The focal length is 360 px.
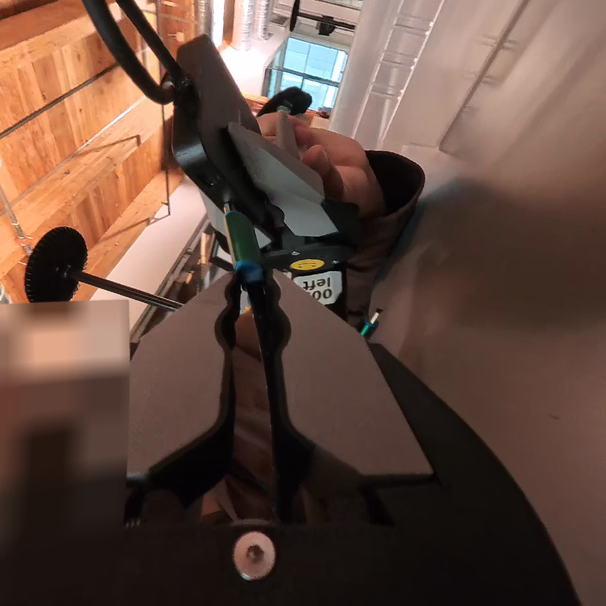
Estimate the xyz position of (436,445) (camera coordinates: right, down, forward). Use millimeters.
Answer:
(24, 28, 74)

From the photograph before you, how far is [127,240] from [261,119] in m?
4.944

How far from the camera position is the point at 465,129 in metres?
0.295

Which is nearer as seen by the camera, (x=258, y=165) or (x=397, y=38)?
(x=258, y=165)

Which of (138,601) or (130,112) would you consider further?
(130,112)

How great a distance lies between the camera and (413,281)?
11.79 inches

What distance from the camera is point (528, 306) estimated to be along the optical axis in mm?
156

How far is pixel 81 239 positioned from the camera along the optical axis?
163.4cm

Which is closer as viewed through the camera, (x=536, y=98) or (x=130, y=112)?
(x=536, y=98)

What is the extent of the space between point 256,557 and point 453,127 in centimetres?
35.7

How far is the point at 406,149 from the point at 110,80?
466.5 centimetres

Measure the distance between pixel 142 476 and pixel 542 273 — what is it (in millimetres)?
157

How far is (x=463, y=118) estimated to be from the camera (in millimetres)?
310

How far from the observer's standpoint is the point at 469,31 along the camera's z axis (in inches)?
11.02

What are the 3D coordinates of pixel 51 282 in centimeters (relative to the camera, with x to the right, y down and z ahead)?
(-115.0, -9.2, 148.4)

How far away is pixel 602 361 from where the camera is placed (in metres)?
0.116

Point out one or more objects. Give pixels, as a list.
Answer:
- black cable [270, 379]

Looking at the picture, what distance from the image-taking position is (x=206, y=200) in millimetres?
182
